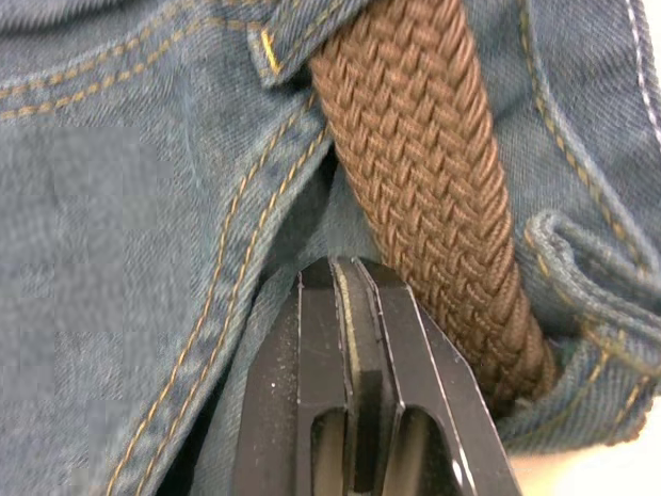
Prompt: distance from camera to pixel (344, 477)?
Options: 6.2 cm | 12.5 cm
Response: 6.2 cm

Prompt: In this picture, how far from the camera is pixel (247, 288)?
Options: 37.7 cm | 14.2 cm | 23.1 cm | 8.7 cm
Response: 8.7 cm

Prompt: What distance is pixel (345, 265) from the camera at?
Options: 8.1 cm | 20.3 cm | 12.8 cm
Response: 8.1 cm

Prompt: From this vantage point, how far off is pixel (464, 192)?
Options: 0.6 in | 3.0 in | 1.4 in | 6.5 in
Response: 3.0 in

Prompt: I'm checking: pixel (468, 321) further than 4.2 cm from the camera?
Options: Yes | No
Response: Yes

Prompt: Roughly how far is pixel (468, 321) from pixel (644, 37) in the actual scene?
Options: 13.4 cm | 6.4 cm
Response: 6.4 cm

